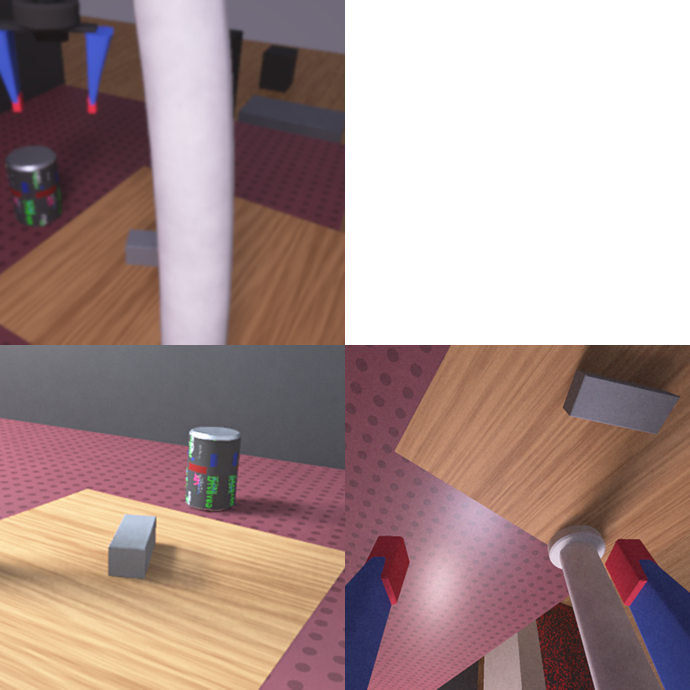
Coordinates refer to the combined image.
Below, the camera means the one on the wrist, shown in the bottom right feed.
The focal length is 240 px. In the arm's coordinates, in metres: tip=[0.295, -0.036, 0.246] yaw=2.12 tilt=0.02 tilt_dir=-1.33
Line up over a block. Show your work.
Block: pixel (618, 402)
Spot straight below the gripper: (498, 398)
Error right in the picture ≈ 0.119 m
Error up in the picture ≈ 0.008 m
Picture right, in the arm's axes = (cos(yaw), sin(yaw)) = (cos(2.12), sin(2.12)) = (-0.522, 0.853)
Picture up, in the arm's axes = (-sin(yaw), cos(yaw)) = (-0.853, -0.522)
Move = error right × picture right + error up × picture up = 0.119 × (-0.522, 0.853) + 0.008 × (-0.853, -0.522) = (-0.069, 0.097) m
New position = tip + move = (0.295, -0.036) + (-0.069, 0.097) = (0.226, 0.061) m
Distance to move = √((-0.069)² + 0.097²) = 0.119 m
Lined up to begin with (within 0.02 m)? 0.119 ≥ 0.02, so no
